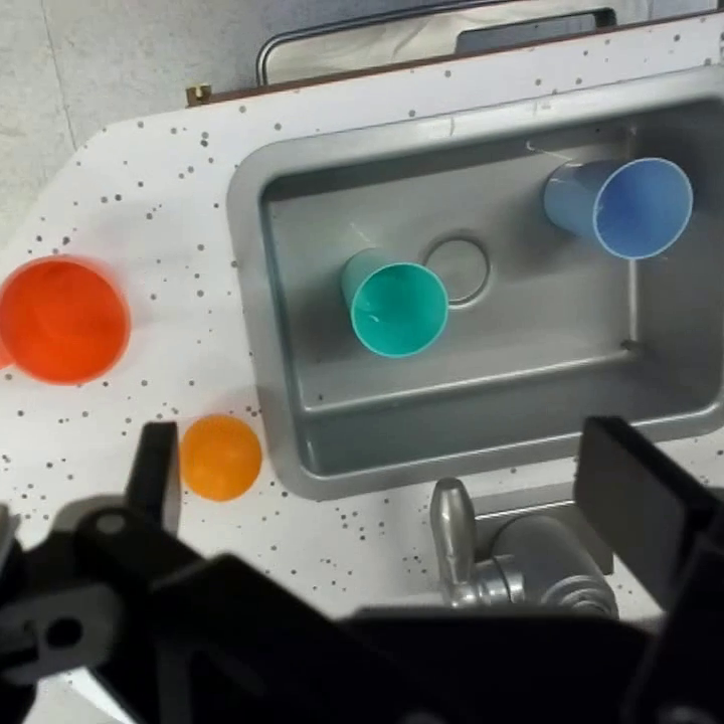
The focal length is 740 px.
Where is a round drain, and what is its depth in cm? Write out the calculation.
Pixel: (459, 269)
Opposite edges: (444, 241), (478, 294)
Apparent span = √((478 - 444)² + (294 - 241)²) = 63 px
Physical span ≈ 3.6 cm
Depth = focal length · physical span / apparent span = 740 · 3.6 / 63 = 42.3 cm
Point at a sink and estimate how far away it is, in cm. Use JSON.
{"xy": [539, 323], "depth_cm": 42.6}
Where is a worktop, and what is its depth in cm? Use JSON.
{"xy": [178, 192], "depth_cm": 34.7}
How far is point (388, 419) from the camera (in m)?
0.417
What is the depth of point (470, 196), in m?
0.406
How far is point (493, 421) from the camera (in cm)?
40.3
